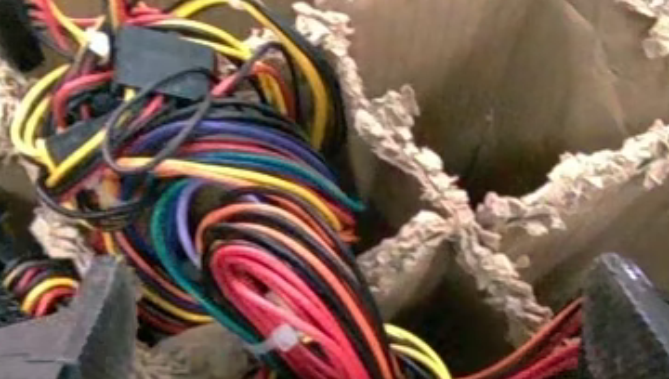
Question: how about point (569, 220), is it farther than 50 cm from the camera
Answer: no

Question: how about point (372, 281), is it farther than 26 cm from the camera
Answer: no

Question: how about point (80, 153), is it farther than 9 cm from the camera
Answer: yes

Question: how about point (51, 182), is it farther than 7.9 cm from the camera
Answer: yes

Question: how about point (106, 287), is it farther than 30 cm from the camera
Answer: no

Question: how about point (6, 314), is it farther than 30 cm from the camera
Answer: no

